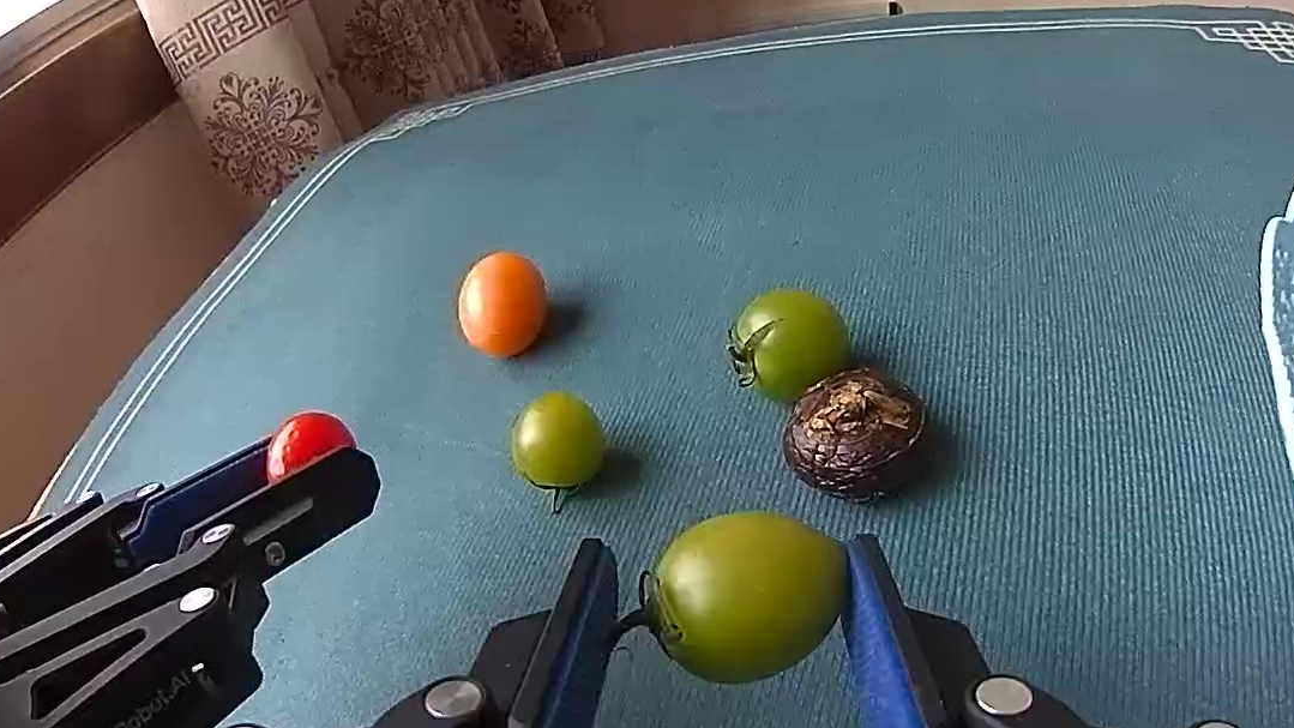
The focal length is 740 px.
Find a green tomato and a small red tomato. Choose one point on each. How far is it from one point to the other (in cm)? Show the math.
Green tomato: at (745, 593), depth ≈ 10.4 cm
Small red tomato: at (312, 435), depth ≈ 16.2 cm
Difference across the image ≈ 10.7 cm
Depth difference = 16.2 − 10.4 = 5.8 cm
Total distance = √(difference across the image² + depth difference²) = √(10.7² + 5.8²) = 12.2 cm
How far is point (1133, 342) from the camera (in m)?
0.216
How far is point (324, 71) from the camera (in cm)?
64.9
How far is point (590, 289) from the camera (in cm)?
30.9
